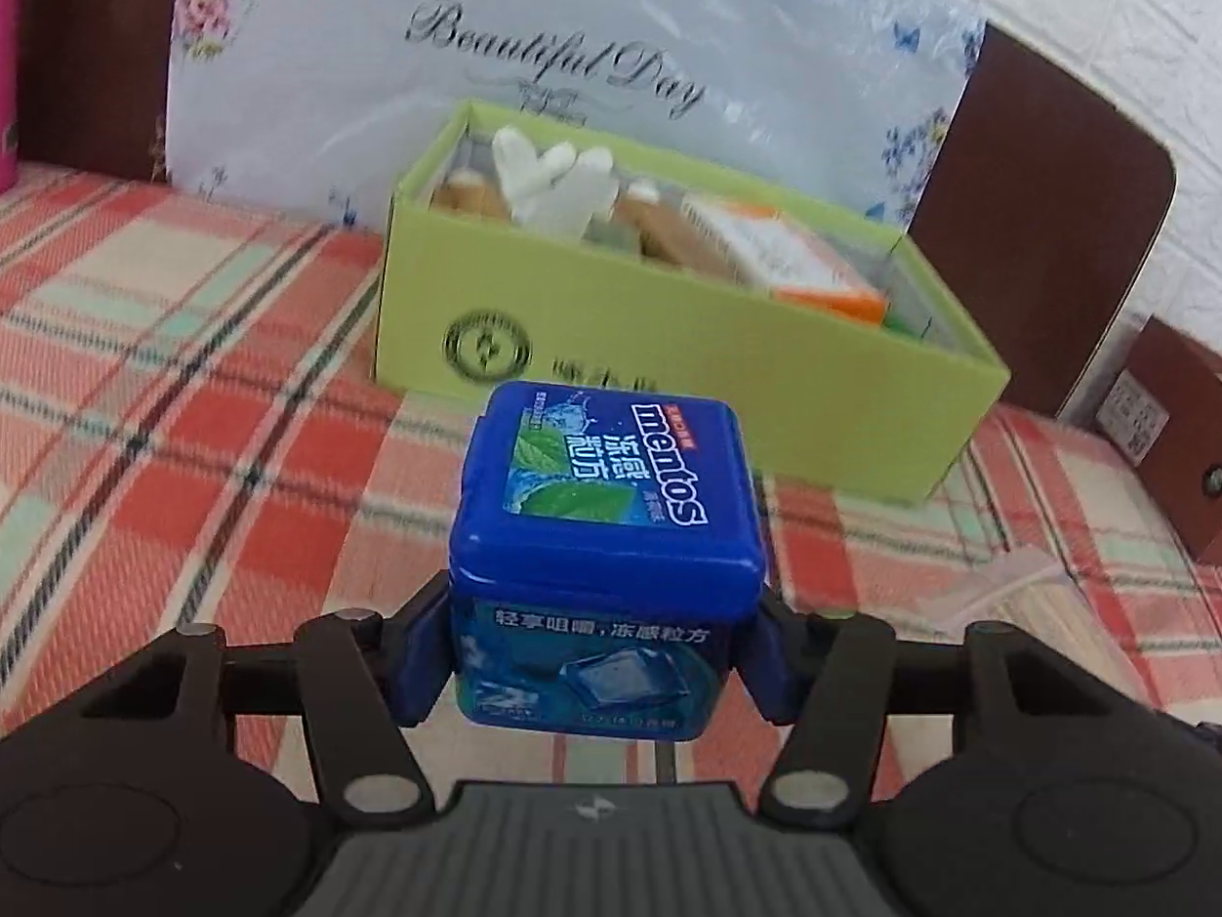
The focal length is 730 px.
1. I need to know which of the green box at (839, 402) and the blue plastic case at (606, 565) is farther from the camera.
the green box
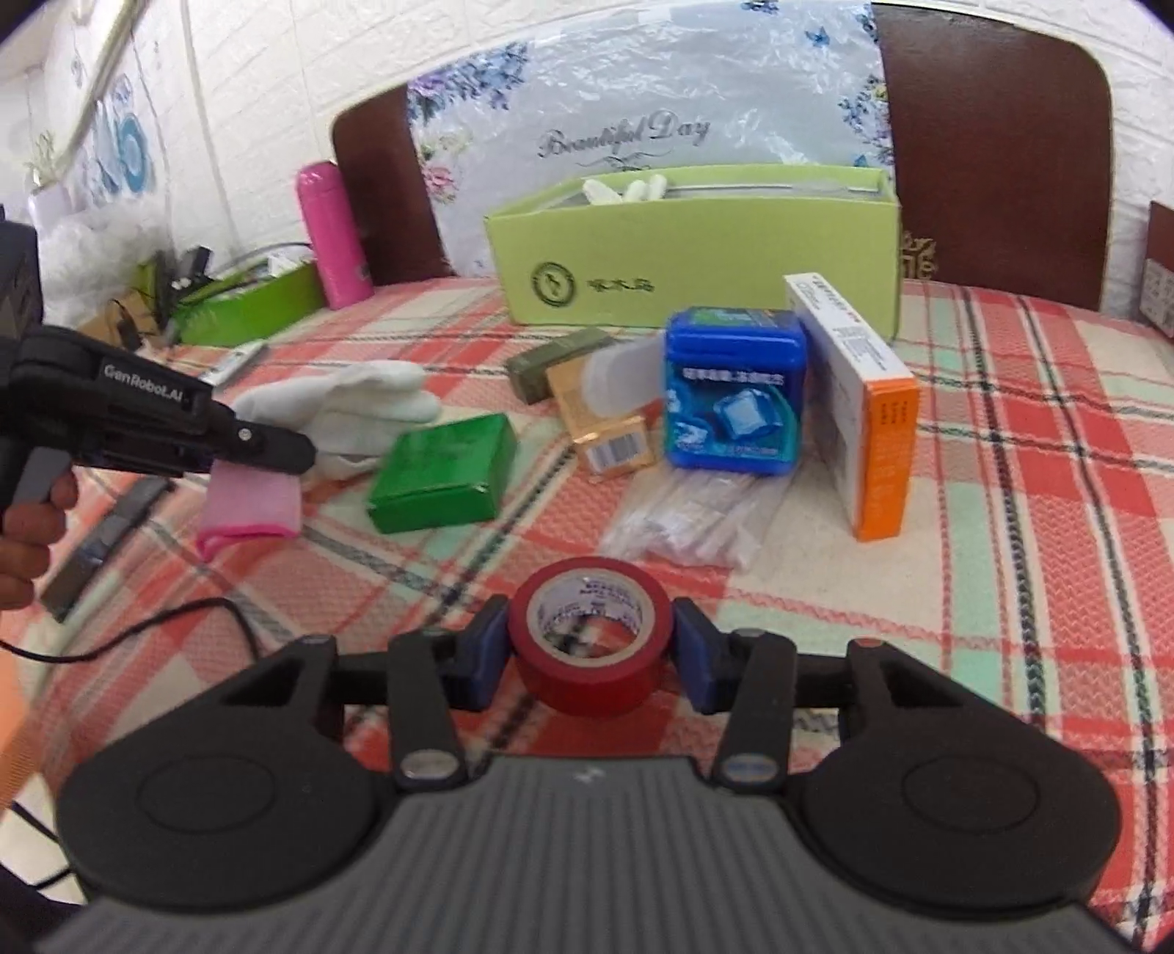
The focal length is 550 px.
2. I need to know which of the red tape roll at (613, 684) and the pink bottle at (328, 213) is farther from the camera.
the pink bottle
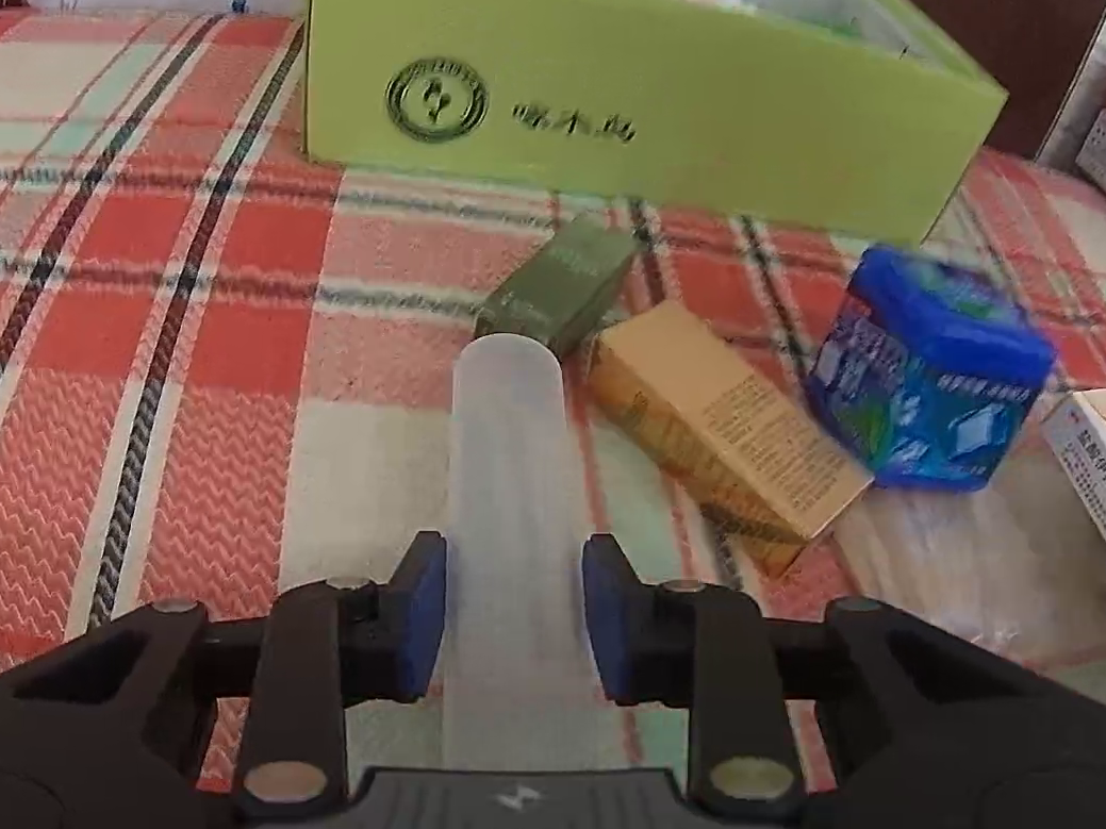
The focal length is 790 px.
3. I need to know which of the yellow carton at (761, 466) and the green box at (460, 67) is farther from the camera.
the green box
